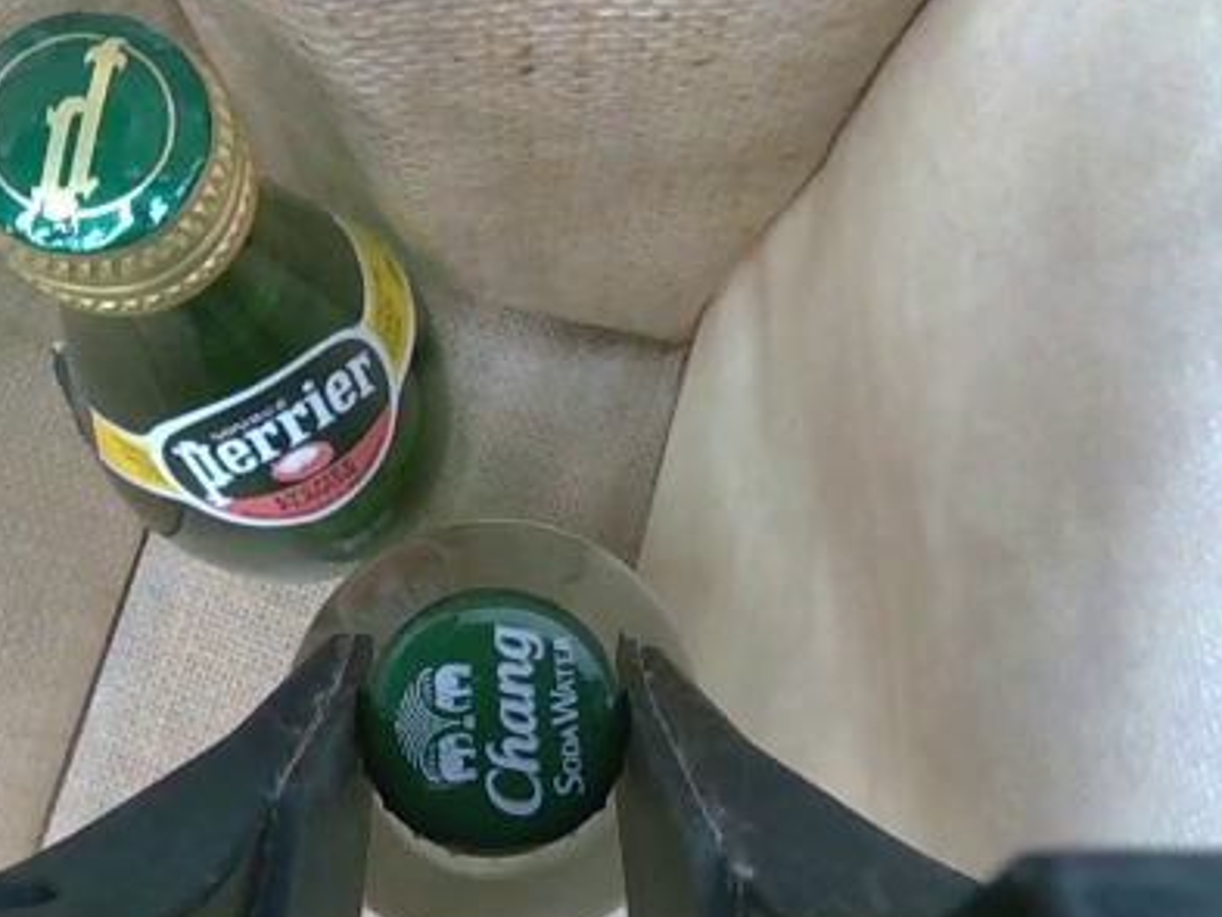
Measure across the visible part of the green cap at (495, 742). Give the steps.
Real span ≈ 2.6 cm
Endpoints: (495, 592), (495, 850)
Apparent span = 850 − 592 = 258 px
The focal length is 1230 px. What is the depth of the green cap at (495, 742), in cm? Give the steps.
Distance = focal length × real span / apparent span = 1230 × 2.6 / 258 = 12.4 cm
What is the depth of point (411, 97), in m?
0.143
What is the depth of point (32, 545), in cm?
25.3
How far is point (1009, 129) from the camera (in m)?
0.114
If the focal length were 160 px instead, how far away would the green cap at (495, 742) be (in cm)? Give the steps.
Distance = focal length × real span / apparent span = 160 × 2.6 / 258 = 1.6 cm
